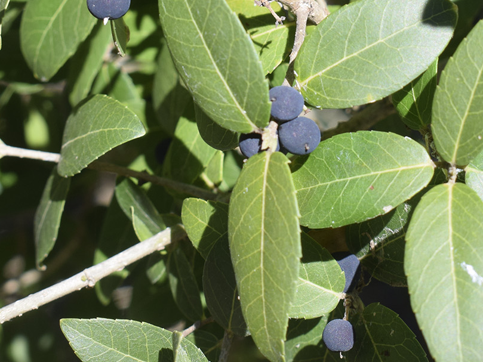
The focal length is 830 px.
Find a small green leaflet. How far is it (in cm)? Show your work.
Location: (265, 248)
Endpoints: (261, 152), (271, 361)
Size in pixels = √((271 - 261)² + (361 - 152)²) = 209 px
Physical size ≈ 4.0 cm
Distance = focal length × physical size / size in pixels = 830 × 4.0 / 209 = 15.9 cm
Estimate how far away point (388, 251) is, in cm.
19.4
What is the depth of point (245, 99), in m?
0.166
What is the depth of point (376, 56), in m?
0.177
